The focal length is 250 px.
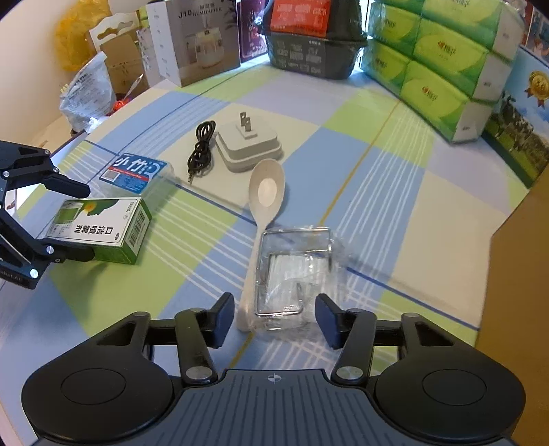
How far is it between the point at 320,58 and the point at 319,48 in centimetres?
2.3

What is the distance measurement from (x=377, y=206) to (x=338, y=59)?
0.303 metres

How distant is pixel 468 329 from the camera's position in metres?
0.167

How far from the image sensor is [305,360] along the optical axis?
0.544 feet

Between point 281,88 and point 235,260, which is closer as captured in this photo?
point 235,260

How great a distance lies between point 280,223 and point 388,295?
0.368 feet

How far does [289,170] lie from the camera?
0.876 ft

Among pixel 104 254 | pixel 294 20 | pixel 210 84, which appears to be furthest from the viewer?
pixel 210 84

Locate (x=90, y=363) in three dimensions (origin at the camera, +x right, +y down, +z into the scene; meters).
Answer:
(-0.049, 0.034, 0.050)

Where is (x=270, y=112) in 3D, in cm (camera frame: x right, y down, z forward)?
(-0.3, -17.7, 33.5)

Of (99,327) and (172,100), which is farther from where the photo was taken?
(172,100)

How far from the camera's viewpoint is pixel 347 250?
0.702 ft

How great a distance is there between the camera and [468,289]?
0.186 m

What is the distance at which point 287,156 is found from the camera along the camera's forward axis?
27.9 centimetres

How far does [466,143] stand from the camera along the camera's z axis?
0.310 metres

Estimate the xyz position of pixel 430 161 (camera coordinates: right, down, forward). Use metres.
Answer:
(0.206, -0.098, 0.279)

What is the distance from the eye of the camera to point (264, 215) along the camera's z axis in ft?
0.747

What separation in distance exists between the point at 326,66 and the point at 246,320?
0.428 metres

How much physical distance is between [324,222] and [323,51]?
1.069 feet

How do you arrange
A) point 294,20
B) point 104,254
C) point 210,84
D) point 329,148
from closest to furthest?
point 104,254 → point 329,148 → point 294,20 → point 210,84

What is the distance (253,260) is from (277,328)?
0.190 feet

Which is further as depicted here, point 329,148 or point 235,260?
point 329,148

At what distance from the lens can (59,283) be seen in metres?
0.194
